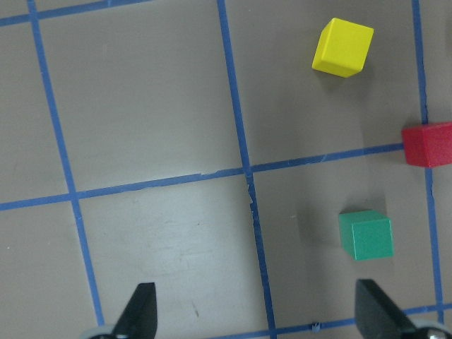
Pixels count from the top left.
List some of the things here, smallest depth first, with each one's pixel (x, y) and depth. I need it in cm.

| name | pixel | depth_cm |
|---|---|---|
| yellow cube | [343, 46] | 37.0 |
| red cube | [428, 145] | 39.0 |
| green cube | [365, 234] | 40.0 |

